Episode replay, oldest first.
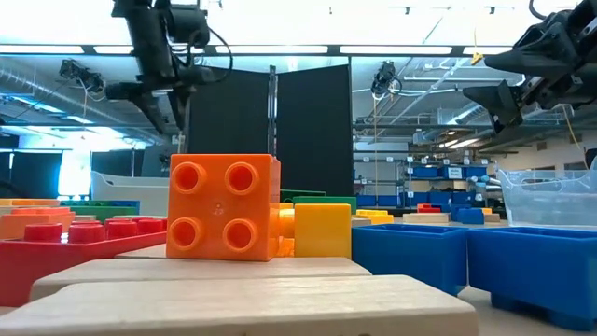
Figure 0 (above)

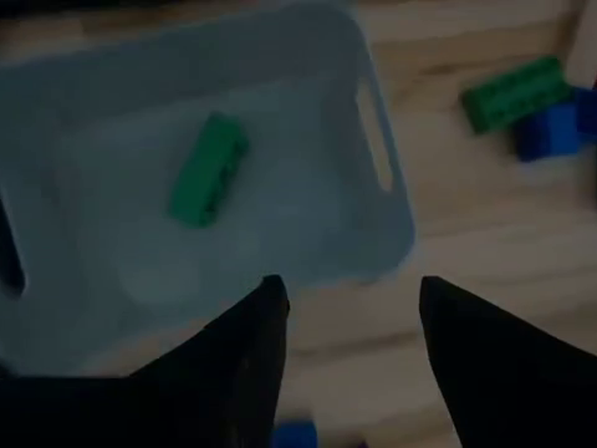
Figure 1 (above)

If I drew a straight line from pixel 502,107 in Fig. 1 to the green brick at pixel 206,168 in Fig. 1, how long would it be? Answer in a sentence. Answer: The distance separating pixel 502,107 in Fig. 1 and the green brick at pixel 206,168 in Fig. 1 is roughly 0.192 metres.
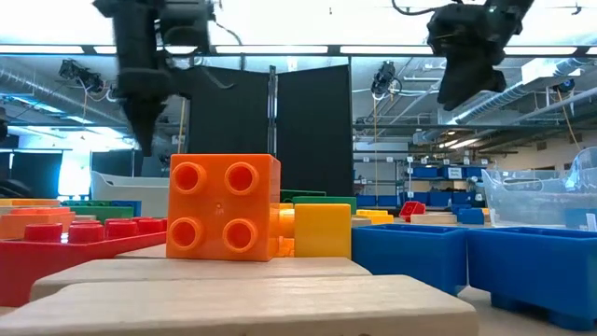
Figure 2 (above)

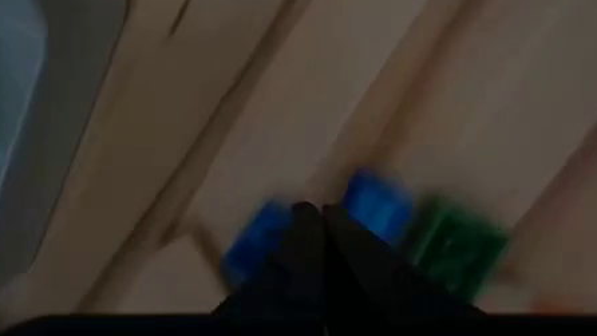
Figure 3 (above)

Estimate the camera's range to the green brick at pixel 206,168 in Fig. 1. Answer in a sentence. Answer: Measured from the camera, the green brick at pixel 206,168 in Fig. 1 is 0.230 metres away.
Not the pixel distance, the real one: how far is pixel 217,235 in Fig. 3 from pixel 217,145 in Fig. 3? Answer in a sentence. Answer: Measured in 3D, the distance from pixel 217,235 in Fig. 3 to pixel 217,145 in Fig. 3 is 0.046 metres.
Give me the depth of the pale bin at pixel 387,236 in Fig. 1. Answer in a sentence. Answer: The depth at the pale bin at pixel 387,236 in Fig. 1 is 0.219 metres.
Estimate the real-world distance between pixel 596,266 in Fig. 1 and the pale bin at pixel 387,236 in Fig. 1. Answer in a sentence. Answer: The distance from pixel 596,266 in Fig. 1 to the pale bin at pixel 387,236 in Fig. 1 is 0.182 metres.
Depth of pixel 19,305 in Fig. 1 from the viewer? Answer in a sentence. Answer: Looking through the camera, pixel 19,305 in Fig. 1 is about 0.195 metres away.
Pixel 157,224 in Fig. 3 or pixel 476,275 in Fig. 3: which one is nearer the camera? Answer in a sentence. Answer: In the depth comparison of pixel 157,224 in Fig. 3 and pixel 476,275 in Fig. 3, the closer one is pixel 476,275 in Fig. 3.
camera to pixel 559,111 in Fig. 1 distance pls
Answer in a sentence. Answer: The image puts pixel 559,111 in Fig. 1 at a depth of 0.246 metres.
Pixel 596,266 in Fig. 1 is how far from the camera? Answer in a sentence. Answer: Pixel 596,266 in Fig. 1 sits 0.281 metres from the camera.
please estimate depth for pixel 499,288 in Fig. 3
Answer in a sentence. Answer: The distance from the camera to pixel 499,288 in Fig. 3 comes out to 0.202 metres.
